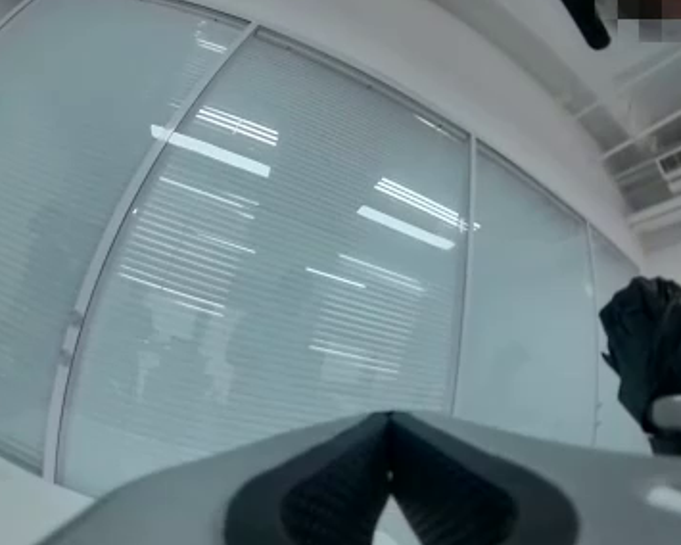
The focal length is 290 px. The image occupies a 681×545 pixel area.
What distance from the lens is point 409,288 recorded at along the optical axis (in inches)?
43.74

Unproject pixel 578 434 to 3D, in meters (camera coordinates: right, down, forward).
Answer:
(1.419, 0.999, 1.282)

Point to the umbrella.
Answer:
(655, 350)

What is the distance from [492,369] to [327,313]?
0.806 m

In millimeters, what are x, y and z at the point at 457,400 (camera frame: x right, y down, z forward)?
(466, 521, 1057)

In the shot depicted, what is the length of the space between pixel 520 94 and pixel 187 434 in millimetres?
3034

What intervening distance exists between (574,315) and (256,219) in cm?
189.6

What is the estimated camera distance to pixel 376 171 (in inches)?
47.26

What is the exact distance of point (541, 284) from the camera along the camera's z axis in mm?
1428

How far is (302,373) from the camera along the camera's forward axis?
889 mm

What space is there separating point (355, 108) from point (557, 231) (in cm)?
151.8

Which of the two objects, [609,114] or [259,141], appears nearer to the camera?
[259,141]

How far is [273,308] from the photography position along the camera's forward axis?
91.1 cm

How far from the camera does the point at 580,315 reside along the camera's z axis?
1518 millimetres

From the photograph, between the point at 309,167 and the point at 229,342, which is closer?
the point at 229,342

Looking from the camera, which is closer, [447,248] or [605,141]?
[447,248]

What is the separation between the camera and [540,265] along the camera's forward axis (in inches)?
57.56

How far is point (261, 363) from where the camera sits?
0.853 metres
